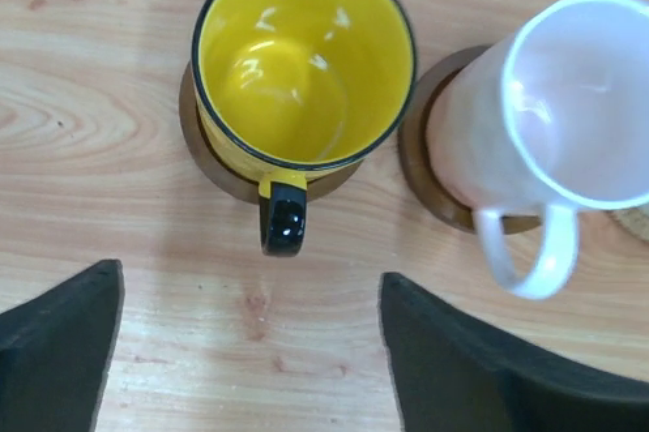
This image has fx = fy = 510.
Operator: whats the distance to the dark coaster near column 413, row 150 from the gripper fingers
Report lengths in cm. Reply in plain English.
Robot: Distance from the fingertips to the dark coaster near column 413, row 150: 17.3 centimetres.
Operator: Given the gripper's current pointing direction, how far ahead of the fingertips is the yellow cup, in cm? Use a full sentence.
Robot: Projected onto the approach axis, the distance from the fingertips to the yellow cup comes to 16.3 centimetres.
Operator: Horizontal alignment with the yellow cup requires moving which way, left or right? Use a full sentence.
Robot: Relative to my fingers, the yellow cup is on my right.
